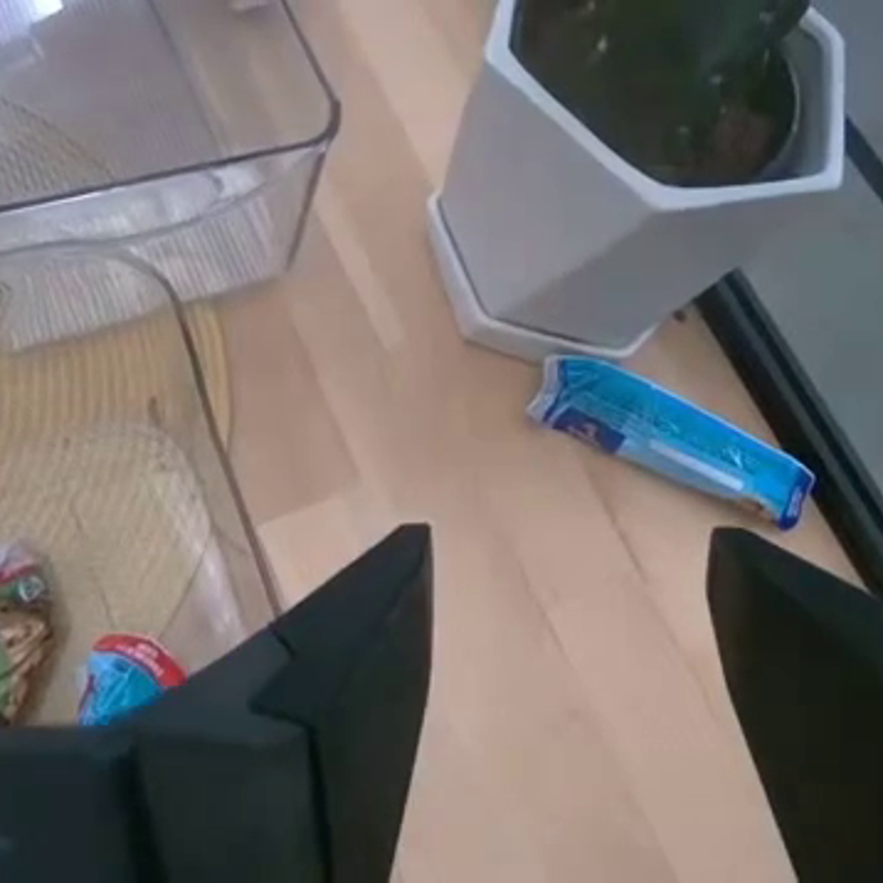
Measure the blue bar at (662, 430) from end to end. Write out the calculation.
Physical span ≈ 13.4 cm
Edges: (543, 378), (810, 496)
Span in the image = √((810 − 543)² + (496 − 378)²) = 292 px
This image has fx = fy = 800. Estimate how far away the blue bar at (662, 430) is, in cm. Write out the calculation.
Distance = focal length × physical span / span in the image = 800 × 13.4 / 292 = 36.7 cm
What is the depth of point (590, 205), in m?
0.264
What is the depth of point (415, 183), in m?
0.398
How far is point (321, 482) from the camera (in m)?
0.332
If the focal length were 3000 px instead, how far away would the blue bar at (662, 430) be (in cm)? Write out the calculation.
Distance = focal length × physical span / span in the image = 3000 × 13.4 / 292 = 137.7 cm
